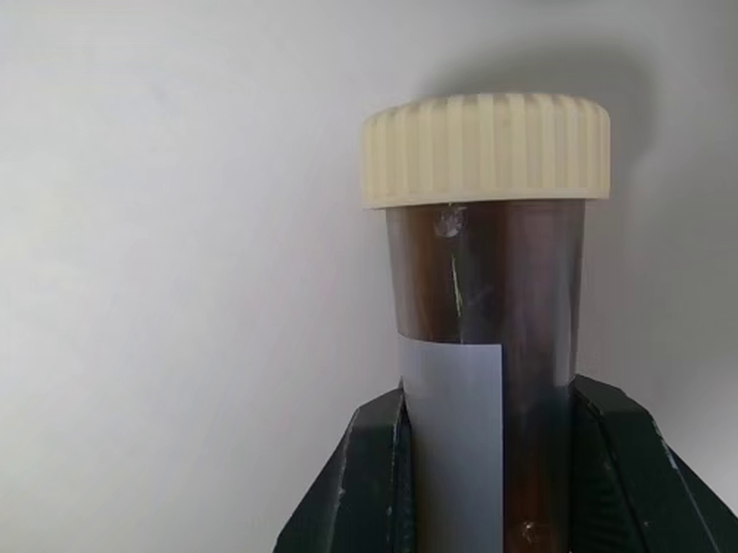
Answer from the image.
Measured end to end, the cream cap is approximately 3.1 cm.
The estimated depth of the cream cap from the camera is 6.6 cm.
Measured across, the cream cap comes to 1.2 cm.
